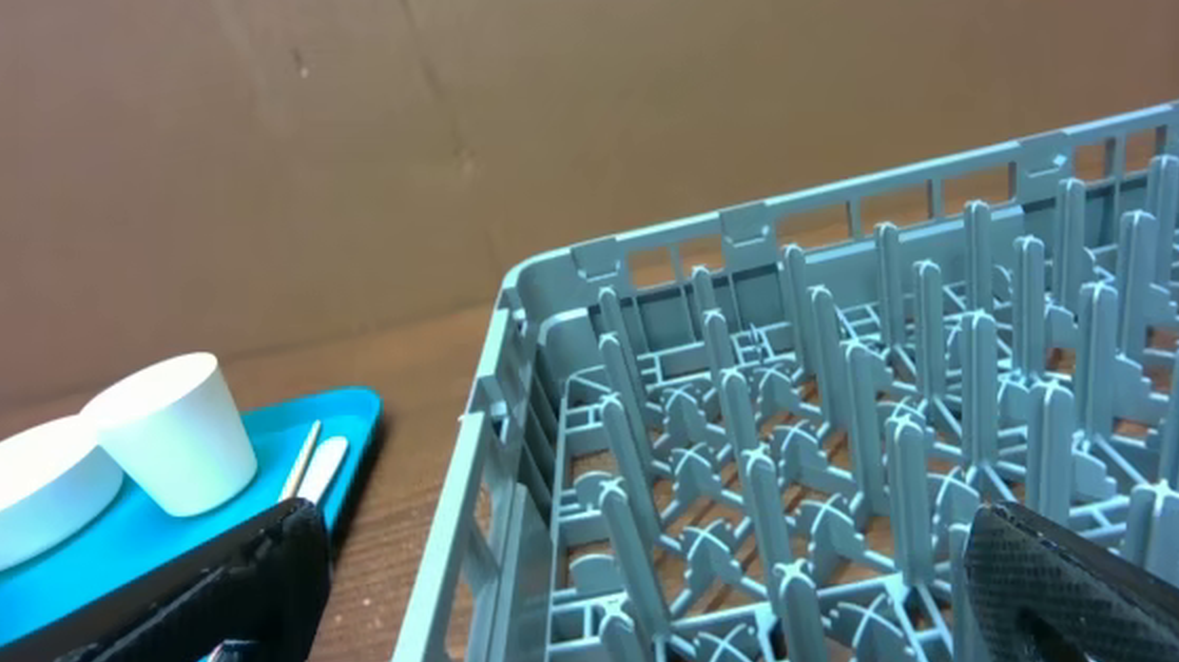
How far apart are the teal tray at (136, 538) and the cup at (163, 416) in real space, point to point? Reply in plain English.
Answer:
It comes to 10.0 cm.
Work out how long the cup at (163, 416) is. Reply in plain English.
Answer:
around 10.2 cm
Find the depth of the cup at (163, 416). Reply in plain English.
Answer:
It's 39.3 cm away.
